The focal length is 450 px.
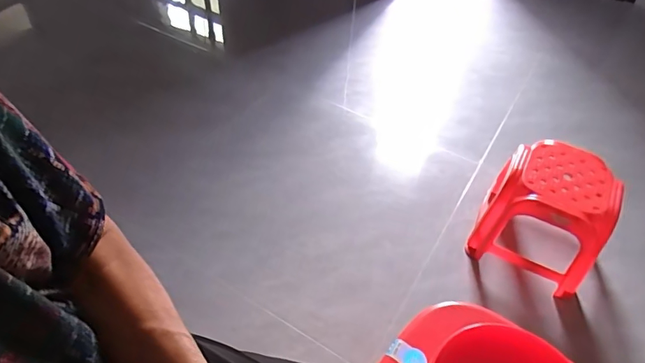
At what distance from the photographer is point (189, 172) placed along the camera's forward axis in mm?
1503

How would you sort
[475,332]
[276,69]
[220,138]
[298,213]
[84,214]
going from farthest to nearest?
[276,69]
[220,138]
[298,213]
[475,332]
[84,214]

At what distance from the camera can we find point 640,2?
7.522 ft

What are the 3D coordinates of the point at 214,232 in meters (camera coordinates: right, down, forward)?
(-0.309, 0.145, 1.281)

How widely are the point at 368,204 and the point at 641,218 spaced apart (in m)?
0.876

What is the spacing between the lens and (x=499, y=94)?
174.1 centimetres

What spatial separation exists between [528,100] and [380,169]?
751 millimetres

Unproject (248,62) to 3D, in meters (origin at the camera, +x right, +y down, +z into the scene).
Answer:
(-0.347, -0.558, 2.093)

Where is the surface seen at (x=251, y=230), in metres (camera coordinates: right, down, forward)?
(-0.205, 0.142, 1.291)

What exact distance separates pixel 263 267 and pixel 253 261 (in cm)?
3.6

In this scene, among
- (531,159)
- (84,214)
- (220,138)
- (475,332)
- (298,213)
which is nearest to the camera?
(84,214)

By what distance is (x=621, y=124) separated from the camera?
1.758 metres

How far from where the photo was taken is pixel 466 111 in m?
1.693

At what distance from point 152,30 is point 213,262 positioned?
55.72 inches

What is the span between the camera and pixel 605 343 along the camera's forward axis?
1188mm

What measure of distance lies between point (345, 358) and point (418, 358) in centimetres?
47.5

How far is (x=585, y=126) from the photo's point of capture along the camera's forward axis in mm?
1718

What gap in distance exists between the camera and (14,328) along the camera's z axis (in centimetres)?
25.7

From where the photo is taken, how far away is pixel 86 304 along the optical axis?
0.347 meters

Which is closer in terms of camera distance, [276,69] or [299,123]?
[299,123]

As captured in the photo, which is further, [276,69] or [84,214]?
[276,69]

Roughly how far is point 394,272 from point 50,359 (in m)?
0.972
